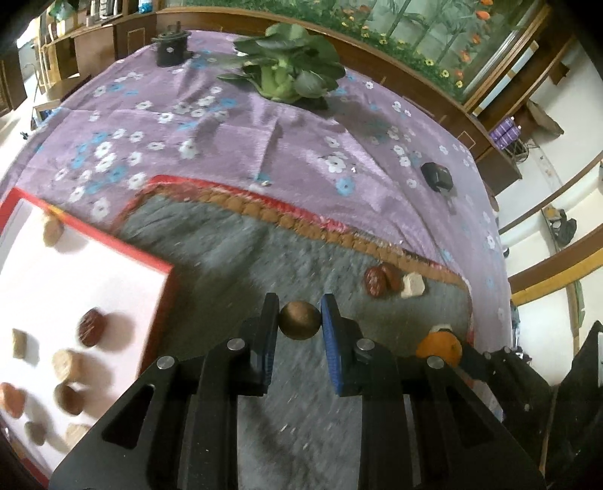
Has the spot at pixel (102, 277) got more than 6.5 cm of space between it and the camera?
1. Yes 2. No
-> 1
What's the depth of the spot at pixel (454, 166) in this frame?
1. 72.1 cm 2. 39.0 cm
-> 2
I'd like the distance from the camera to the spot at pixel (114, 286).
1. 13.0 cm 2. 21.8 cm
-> 1
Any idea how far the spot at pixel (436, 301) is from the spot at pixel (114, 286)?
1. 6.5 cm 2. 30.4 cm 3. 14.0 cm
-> 2
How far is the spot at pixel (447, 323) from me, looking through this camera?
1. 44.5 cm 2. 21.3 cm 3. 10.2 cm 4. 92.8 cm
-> 2
